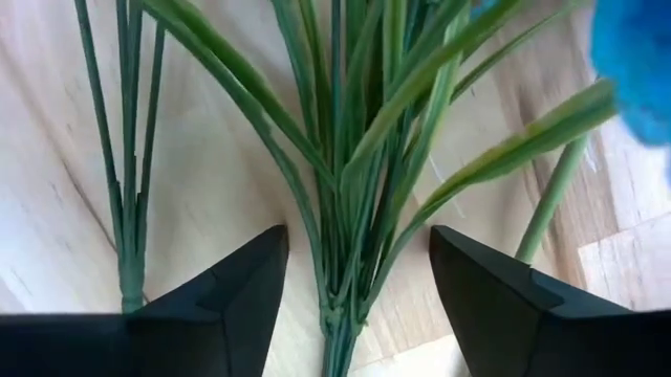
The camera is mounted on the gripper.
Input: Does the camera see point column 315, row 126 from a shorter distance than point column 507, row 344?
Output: No
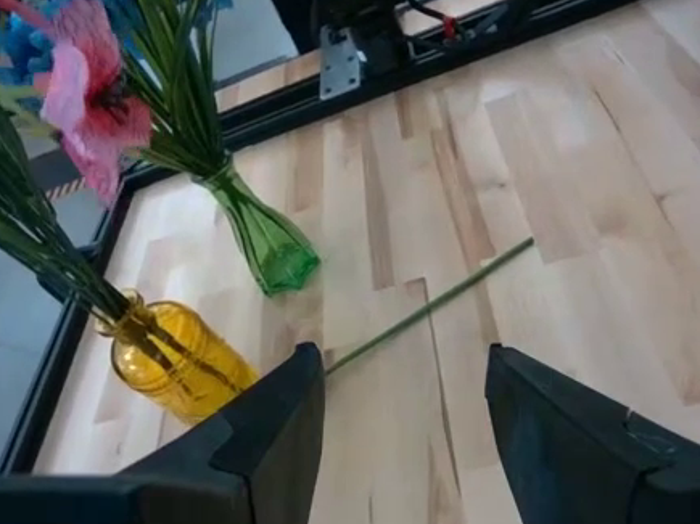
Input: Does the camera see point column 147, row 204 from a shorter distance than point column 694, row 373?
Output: No
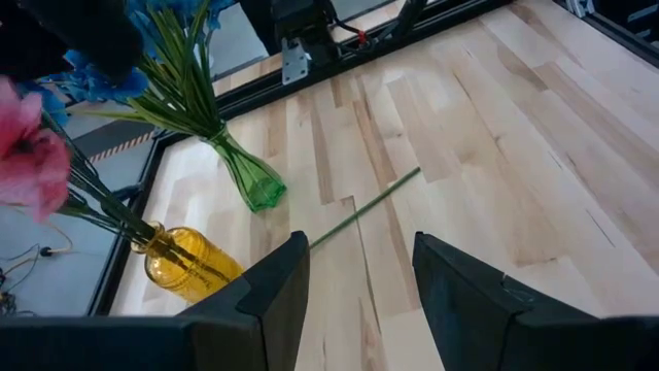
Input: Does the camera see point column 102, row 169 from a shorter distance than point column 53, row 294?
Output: No
